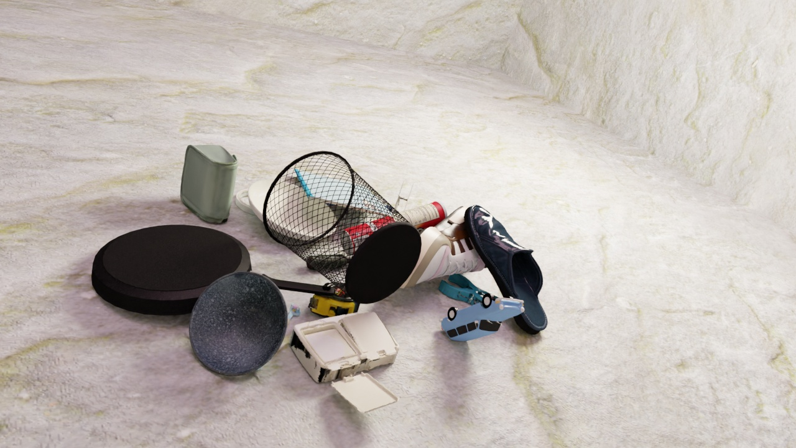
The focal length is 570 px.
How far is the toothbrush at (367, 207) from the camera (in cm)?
126.9
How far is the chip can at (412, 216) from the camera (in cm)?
109.9
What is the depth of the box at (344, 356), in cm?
80.3
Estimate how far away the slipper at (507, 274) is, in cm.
105.5
